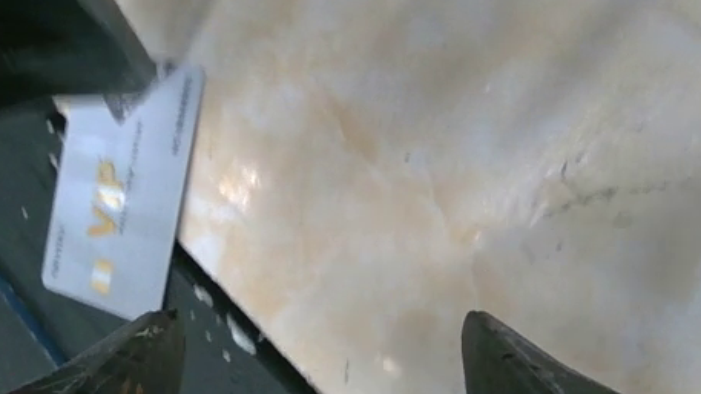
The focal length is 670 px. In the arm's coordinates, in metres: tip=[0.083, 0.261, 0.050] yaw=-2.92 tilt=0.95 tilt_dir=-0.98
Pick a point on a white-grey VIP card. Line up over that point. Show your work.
White-grey VIP card: pixel (125, 163)
Going straight down, the gripper lands at: (385, 305)
Error right in the image ≈ -0.093 m
Error up in the image ≈ 0.043 m
Image right, in the arm's axes = (cos(yaw), sin(yaw)) = (cos(-2.92), sin(-2.92)) = (-0.976, -0.220)
Image up, in the arm's axes = (-sin(yaw), cos(yaw)) = (0.220, -0.976)
Move = error right · image right + error up · image up = -0.093 · (-0.976, -0.220) + 0.043 · (0.220, -0.976) = (0.100, -0.022) m
New position = tip + move = (0.083, 0.261) + (0.100, -0.022) = (0.183, 0.239) m
Distance to move = √(0.100² + (-0.022)²) = 0.102 m
Lined up already (within 0.02 m)? 0.102 ≥ 0.02, so no
